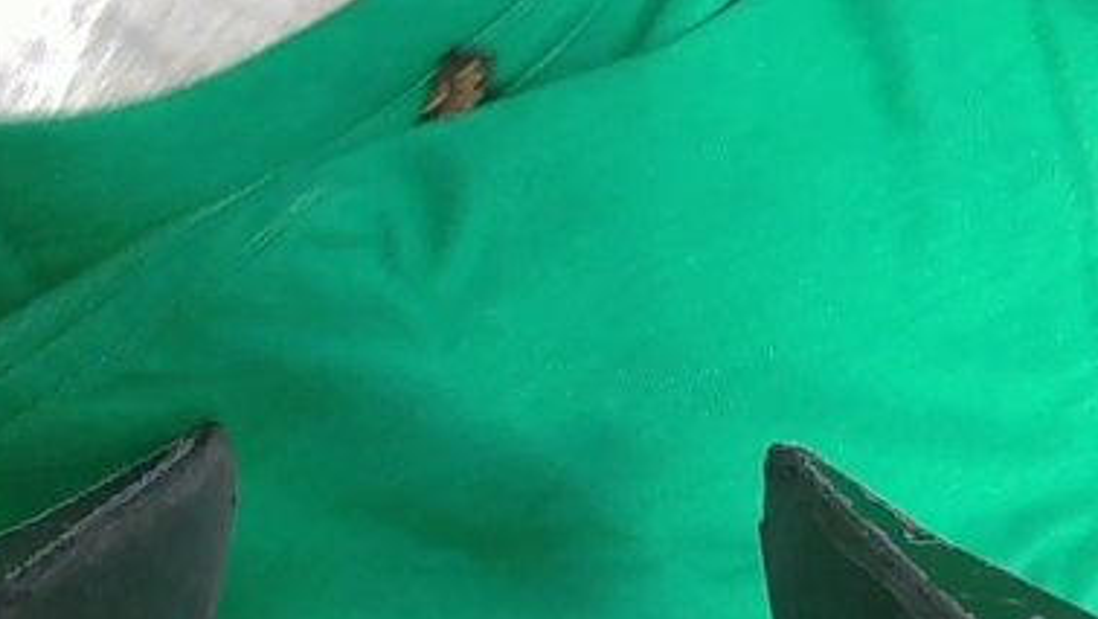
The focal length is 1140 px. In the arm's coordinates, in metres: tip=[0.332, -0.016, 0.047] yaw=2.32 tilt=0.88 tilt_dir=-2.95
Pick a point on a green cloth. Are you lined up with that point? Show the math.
Green cloth: at (965, 1)
Where the gripper would land if lowered straight down: (387, 413)
Gap right in the image: about 0.123 m
Gap up in the image: about 0.070 m
Image right, in the arm's axes = (cos(yaw), sin(yaw)) = (cos(2.32), sin(2.32)) = (-0.681, 0.732)
Image up, in the arm's axes = (-sin(yaw), cos(yaw)) = (-0.732, -0.681)
Move = gap right * image right + gap up * image up = 0.123 * (-0.681, 0.732) + 0.070 * (-0.732, -0.681) = (-0.135, 0.042) m
New position = tip + move = (0.332, -0.016) + (-0.135, 0.042) = (0.197, 0.026) m
Distance to move = sqrt((-0.135)^2 + 0.042^2) = 0.141 m
Lined up (within 0.02 m)? 0.141 >= 0.02, so no
